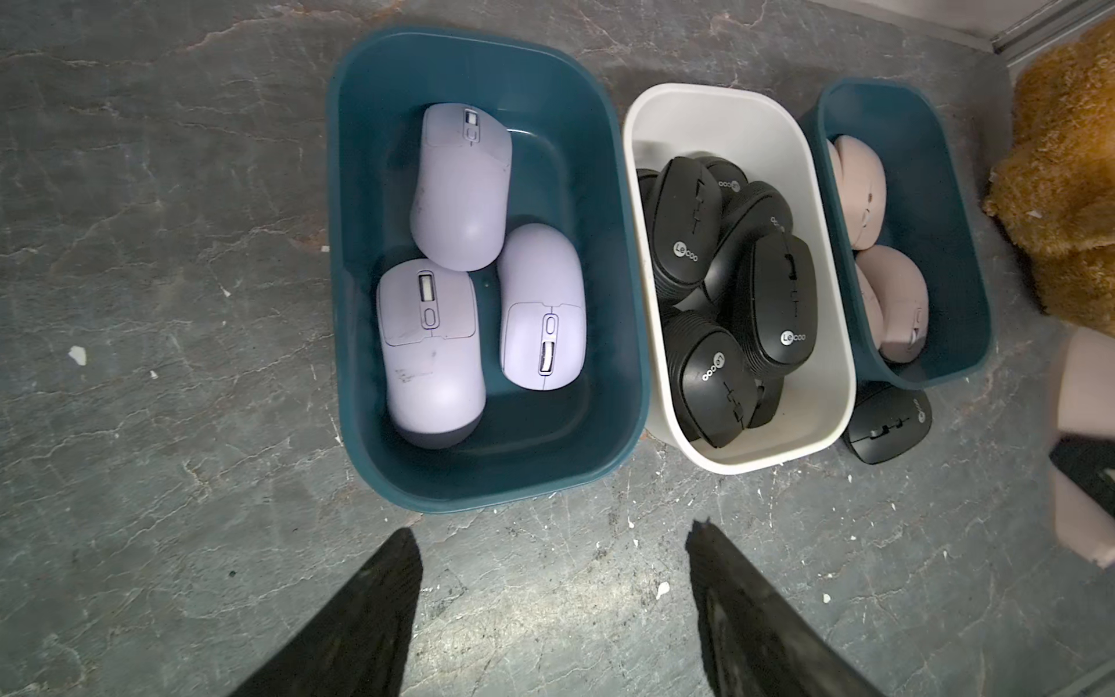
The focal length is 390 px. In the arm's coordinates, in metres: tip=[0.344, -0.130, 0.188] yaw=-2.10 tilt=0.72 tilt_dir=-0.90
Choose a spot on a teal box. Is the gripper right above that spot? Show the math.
Teal box: at (482, 482)
Spot straight below the gripper: (485, 474)
Gap right in the picture ≈ -0.002 m
Gap up in the picture ≈ -0.003 m
Picture right, in the arm's axes = (cos(yaw), sin(yaw)) = (cos(-2.10), sin(-2.10)) = (-0.505, -0.863)
Picture up, in the arm's axes = (-sin(yaw), cos(yaw)) = (0.863, -0.505)
Move = gap right × picture right + gap up × picture up = -0.002 × (-0.505, -0.863) + (-0.003) × (0.863, -0.505) = (-0.002, 0.003) m
Target = tip + move = (0.344, -0.130) + (-0.002, 0.003) = (0.342, -0.127) m
Length of the move = √((-0.002)² + 0.003²) = 0.004 m
Lined up (within 0.02 m)? 0.004 < 0.02, so yes
